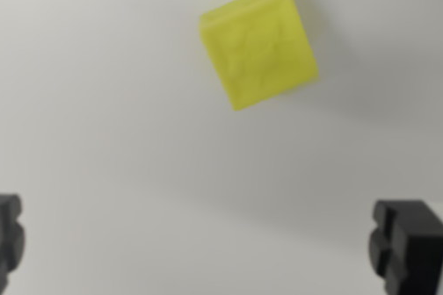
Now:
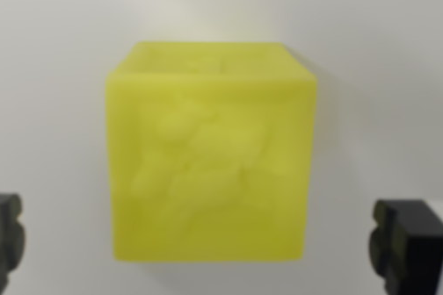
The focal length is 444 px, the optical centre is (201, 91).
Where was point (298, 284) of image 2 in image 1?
[342, 112]
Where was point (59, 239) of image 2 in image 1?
[201, 140]
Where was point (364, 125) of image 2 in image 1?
[336, 7]
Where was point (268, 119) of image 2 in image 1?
[275, 17]
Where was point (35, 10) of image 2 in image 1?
[143, 23]
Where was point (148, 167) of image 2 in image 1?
[232, 62]
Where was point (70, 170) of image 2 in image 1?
[192, 99]
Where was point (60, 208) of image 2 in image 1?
[195, 122]
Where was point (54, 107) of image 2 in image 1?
[171, 69]
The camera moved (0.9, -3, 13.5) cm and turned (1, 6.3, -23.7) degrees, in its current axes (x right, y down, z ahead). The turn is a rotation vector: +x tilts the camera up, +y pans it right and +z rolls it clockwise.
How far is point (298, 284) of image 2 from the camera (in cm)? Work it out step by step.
In image 1: (342, 112)
Lens distortion: small
Without the rotation = (342, 112) rotated by (-1, -6.3, 23.7) degrees = (270, 163)
Shift in y = 163 - 284 = -121 px
Pixels from centre = 163 - 91 = 72 px
Depth = (focal length * move down - pixels from centre * move ahead) / shift = (444 * (-3) - 72 * 13.5) / (-121) = (-1332 - 972) / (-121) = -2304 / (-121) = 19.0 cm
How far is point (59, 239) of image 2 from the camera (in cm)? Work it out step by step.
In image 1: (201, 140)
Lens distortion: small
Without the rotation = (201, 140) rotated by (-1, -6.3, 23.7) degrees = (132, 134)
Shift in y = 134 - 239 = -105 px
Pixels from centre = 134 - 91 = 43 px
Depth = (focal length * move down - pixels from centre * move ahead) / shift = (444 * (-3) - 43 * 13.5) / (-105) = (-1332 - 580.5) / (-105) = -1912.5 / (-105) = 18.2 cm
